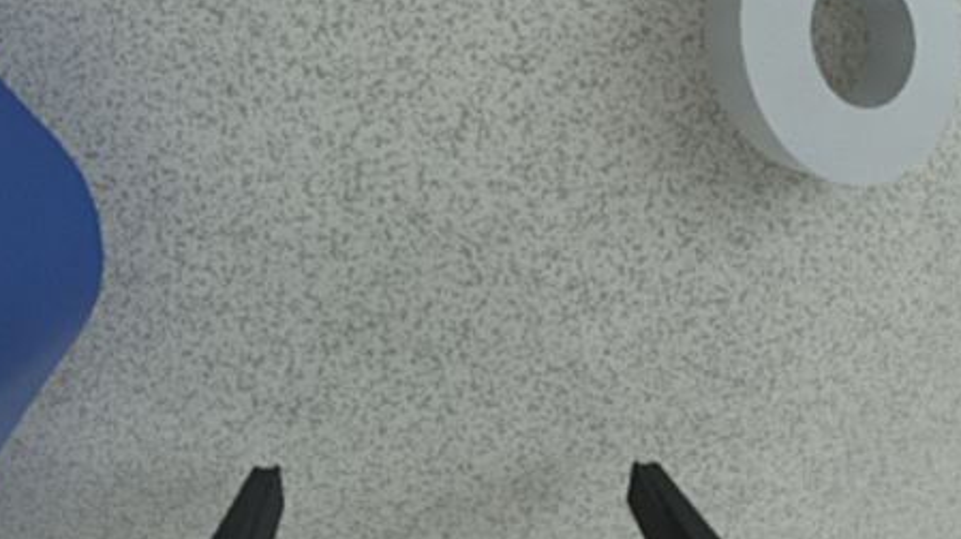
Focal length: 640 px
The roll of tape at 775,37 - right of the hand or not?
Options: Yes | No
Yes

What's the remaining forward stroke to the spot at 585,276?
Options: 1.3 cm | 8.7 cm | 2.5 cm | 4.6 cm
1.3 cm

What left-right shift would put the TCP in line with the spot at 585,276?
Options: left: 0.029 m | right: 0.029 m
right: 0.029 m

